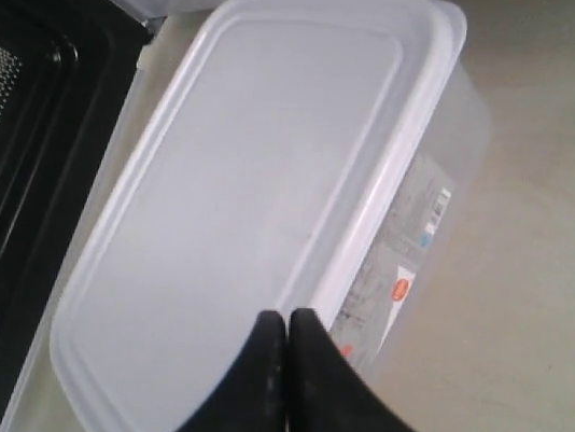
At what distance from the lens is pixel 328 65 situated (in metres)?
0.190

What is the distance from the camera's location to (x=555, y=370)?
17.0 cm

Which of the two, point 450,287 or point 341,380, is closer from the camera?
point 341,380

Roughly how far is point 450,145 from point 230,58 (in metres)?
0.103

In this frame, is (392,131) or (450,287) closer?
(392,131)

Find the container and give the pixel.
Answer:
(256,196)

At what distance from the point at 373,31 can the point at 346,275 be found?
0.085 meters

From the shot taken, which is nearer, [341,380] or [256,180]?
[341,380]

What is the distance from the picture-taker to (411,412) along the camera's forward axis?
0.636 ft

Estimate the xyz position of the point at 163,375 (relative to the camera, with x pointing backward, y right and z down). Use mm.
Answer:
(-187, -43, 56)

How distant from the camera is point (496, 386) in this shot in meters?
0.179

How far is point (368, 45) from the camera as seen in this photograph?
18.1cm

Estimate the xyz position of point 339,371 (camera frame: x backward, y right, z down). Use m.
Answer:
(-0.089, 0.009, 0.026)

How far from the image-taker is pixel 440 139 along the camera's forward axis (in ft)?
0.587

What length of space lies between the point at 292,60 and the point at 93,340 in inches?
5.49

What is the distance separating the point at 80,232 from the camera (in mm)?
351

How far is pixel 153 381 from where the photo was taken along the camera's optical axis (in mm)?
189

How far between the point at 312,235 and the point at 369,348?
1.90 inches
